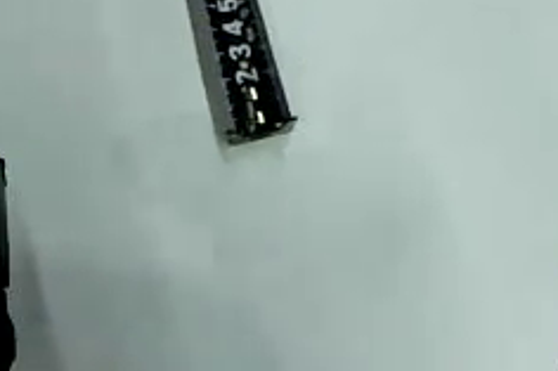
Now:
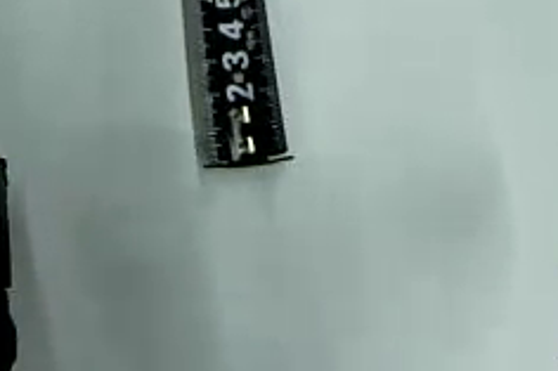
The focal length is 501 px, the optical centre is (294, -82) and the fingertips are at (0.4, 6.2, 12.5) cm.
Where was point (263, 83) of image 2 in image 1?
[265, 66]
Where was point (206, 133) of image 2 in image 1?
[224, 110]
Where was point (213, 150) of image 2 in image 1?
[232, 123]
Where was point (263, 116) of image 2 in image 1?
[269, 92]
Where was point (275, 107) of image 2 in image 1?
[277, 84]
